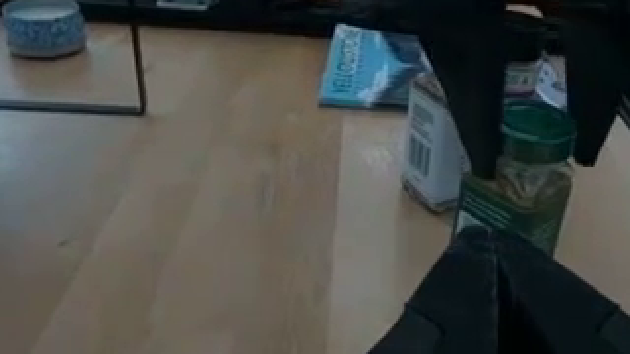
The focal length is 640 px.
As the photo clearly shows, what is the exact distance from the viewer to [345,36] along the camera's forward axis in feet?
2.07

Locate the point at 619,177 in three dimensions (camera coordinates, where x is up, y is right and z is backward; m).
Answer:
(-0.001, 0.225, -0.443)

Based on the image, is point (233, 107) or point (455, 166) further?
point (233, 107)

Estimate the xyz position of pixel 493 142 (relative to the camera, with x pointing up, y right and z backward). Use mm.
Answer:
(15, 79, -273)

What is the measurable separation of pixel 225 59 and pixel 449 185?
0.30 meters

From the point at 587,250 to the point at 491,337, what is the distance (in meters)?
0.34

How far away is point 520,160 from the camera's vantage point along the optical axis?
0.900ft

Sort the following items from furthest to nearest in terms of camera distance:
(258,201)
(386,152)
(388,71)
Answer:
(388,71) > (386,152) > (258,201)

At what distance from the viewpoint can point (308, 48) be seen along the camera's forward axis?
64.8 centimetres

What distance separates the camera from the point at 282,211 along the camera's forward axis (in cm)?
40.5

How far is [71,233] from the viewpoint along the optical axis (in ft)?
1.26

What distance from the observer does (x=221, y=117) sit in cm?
51.3

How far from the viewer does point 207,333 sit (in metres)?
0.32

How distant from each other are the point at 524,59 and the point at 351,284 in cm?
18.0

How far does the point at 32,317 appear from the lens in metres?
0.33

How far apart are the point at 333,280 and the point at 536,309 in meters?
0.28

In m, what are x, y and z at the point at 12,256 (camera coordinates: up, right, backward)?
(-0.041, -0.154, -0.369)

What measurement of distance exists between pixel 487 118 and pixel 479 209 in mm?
52

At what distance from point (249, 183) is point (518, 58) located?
192 mm

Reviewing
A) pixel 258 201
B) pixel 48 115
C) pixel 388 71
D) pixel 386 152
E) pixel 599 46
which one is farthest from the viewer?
pixel 388 71

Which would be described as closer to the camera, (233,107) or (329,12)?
(233,107)

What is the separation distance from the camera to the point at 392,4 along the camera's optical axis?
0.735ft

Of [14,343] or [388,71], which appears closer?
[14,343]
